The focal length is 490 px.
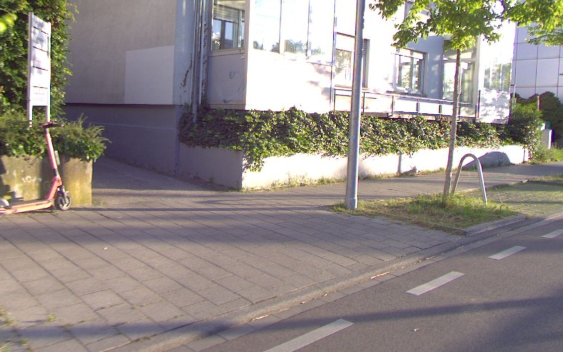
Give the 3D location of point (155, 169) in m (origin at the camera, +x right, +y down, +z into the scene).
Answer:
(-2.77, -0.13, 10.58)

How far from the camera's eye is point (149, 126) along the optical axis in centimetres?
1112

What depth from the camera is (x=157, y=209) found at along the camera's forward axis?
7.06m

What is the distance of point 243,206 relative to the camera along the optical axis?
25.2 ft

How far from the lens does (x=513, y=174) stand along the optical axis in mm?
15371

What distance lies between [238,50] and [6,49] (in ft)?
15.1

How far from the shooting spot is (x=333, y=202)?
27.7 ft

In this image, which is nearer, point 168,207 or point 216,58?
point 168,207

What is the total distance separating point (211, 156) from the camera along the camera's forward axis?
390 inches

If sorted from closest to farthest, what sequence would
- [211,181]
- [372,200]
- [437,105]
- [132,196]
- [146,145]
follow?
[132,196], [372,200], [211,181], [146,145], [437,105]

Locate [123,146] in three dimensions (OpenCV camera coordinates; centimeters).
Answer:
(-394, -69, 1187)

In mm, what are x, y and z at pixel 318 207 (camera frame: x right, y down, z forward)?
(552, 474, 8056)

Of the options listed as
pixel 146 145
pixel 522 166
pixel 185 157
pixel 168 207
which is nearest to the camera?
pixel 168 207

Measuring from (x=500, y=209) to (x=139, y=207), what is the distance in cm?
601

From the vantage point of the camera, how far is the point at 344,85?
48.7 ft

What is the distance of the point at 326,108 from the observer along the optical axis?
476 inches

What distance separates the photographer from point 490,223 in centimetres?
797

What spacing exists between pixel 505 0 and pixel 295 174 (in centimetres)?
471

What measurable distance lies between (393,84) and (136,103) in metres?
9.17

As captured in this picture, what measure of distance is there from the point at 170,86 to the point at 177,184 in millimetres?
2431

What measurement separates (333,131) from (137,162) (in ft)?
15.1

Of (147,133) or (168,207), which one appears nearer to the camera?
(168,207)

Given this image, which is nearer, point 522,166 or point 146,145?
point 146,145
